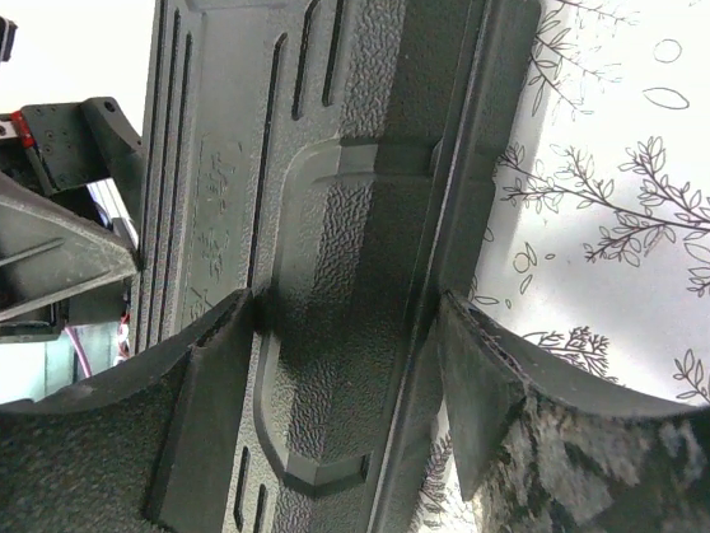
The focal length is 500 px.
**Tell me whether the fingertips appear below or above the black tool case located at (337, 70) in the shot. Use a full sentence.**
In the shot, the fingertips are below the black tool case located at (337, 70).

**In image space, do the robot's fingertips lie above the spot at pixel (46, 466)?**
Yes.

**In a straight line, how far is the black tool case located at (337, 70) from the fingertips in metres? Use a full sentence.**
The black tool case sits 0.067 m from the gripper's fingertips.

